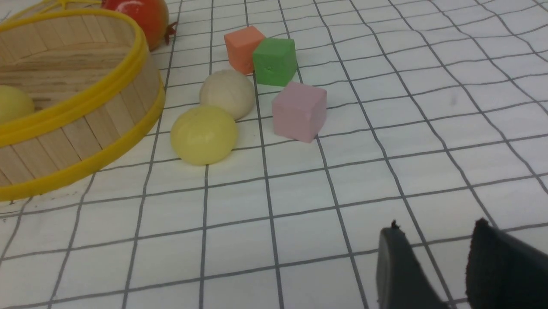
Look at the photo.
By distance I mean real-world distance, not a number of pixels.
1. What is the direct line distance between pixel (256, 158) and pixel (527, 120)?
approx. 21.9 centimeters
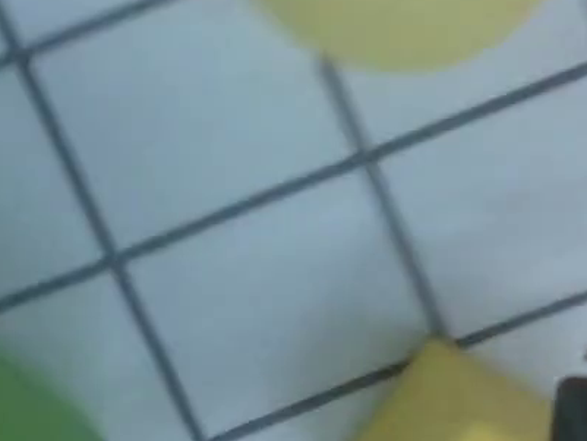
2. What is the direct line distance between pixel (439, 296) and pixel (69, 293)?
approx. 6.7 centimeters
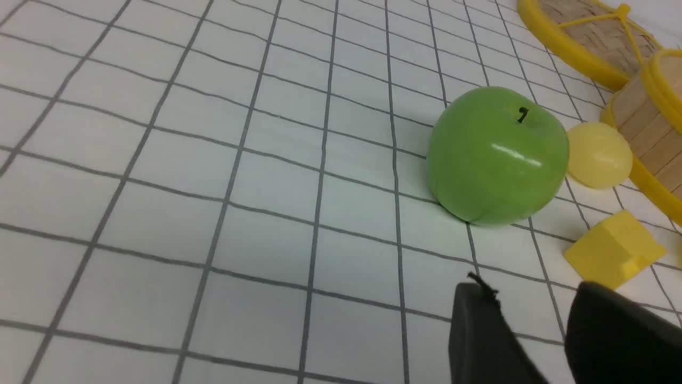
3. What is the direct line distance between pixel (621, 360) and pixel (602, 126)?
approx. 32.0 centimeters
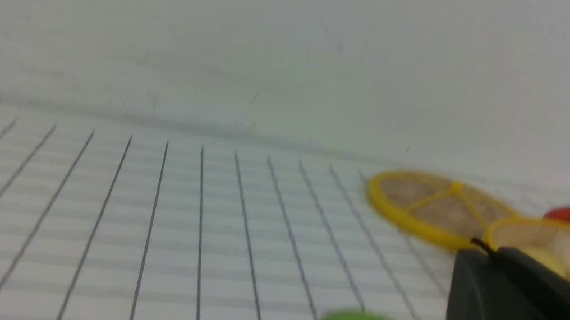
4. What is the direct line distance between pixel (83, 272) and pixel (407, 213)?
approx. 35.9 centimeters
